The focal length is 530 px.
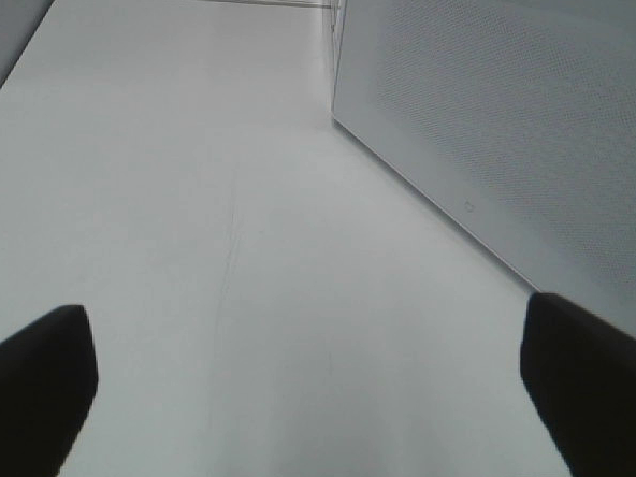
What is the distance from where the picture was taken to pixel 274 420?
0.364 m

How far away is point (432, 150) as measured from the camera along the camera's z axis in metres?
0.451

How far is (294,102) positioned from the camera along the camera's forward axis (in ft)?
1.880

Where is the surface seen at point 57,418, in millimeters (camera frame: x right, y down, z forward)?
(-51, 35, 106)

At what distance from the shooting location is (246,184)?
1.623 feet

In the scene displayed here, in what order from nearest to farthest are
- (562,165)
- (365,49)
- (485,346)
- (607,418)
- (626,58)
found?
(607,418) < (626,58) < (562,165) < (485,346) < (365,49)

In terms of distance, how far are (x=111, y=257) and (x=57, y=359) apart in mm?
350

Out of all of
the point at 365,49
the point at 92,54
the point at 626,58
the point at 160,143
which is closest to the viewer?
the point at 626,58

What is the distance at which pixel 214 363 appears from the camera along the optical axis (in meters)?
0.385

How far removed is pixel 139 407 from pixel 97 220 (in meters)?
0.173

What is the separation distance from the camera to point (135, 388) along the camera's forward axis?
372mm

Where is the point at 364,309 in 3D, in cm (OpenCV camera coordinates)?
(3.7, 5.6, 42.0)

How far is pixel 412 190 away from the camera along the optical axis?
1.647 ft

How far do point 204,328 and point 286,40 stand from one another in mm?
398

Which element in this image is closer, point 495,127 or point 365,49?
point 495,127

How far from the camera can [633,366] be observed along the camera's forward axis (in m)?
0.089

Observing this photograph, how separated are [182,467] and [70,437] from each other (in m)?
0.254

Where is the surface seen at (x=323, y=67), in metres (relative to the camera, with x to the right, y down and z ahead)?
(0.007, -0.202, 0.616)

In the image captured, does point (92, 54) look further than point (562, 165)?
Yes

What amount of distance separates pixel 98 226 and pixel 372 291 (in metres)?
0.238

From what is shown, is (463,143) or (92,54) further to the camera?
(92,54)

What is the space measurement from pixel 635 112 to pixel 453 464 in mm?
242

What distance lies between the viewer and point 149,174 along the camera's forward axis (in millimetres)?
495
